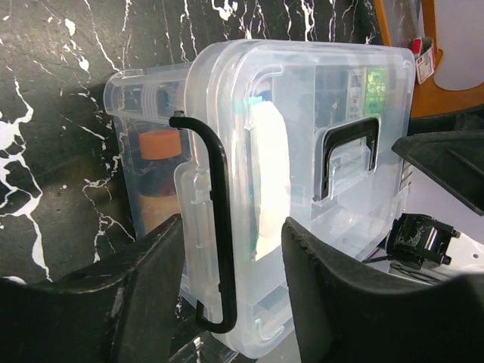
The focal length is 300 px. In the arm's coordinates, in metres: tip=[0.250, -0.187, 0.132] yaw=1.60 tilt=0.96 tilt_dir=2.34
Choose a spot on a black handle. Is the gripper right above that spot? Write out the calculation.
Black handle: pixel (348, 155)
Going straight down, the gripper lands at: (233, 221)
Error right in the image: about 0.089 m
Error up in the image: about 0.023 m
Image right, in the arm's axes = (cos(yaw), sin(yaw)) = (cos(1.60), sin(1.60)) = (-0.029, 1.000)
Image up, in the arm's axes = (-sin(yaw), cos(yaw)) = (-1.000, -0.029)
Move = error right * image right + error up * image up = 0.089 * (-0.029, 1.000) + 0.023 * (-1.000, -0.029) = (-0.026, 0.088) m
New position = tip + move = (0.250, -0.187) + (-0.026, 0.088) = (0.224, -0.099) m
Distance to move = sqrt((-0.026)^2 + 0.088^2) = 0.092 m
Lined up (within 0.02 m)? 0.092 >= 0.02, so no
